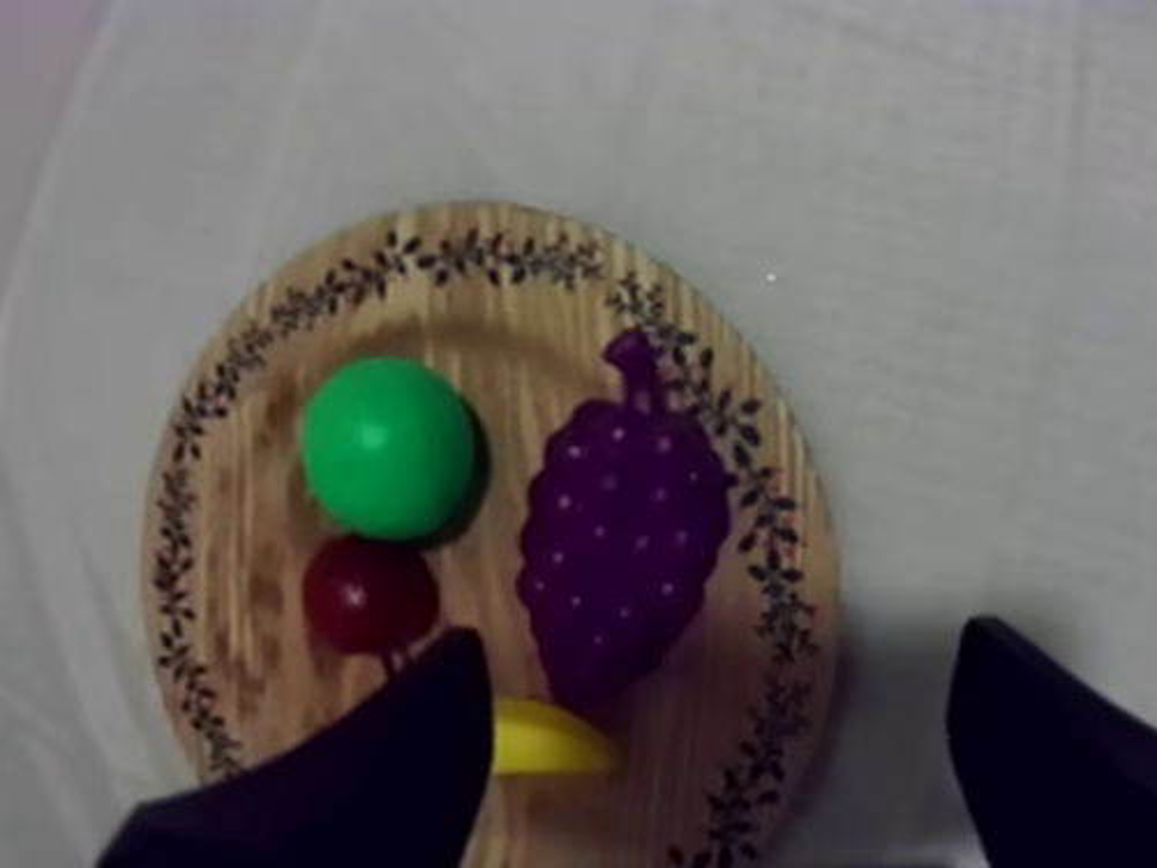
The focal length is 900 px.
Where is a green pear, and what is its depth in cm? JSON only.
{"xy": [389, 444], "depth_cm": 30.1}
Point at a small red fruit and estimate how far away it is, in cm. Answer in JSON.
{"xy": [370, 594], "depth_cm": 31.9}
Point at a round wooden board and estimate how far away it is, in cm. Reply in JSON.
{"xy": [483, 252], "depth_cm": 35.8}
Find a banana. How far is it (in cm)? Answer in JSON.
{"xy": [543, 737], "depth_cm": 31.5}
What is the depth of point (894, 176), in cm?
33.2
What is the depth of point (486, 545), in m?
0.35
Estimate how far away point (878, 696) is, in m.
0.32
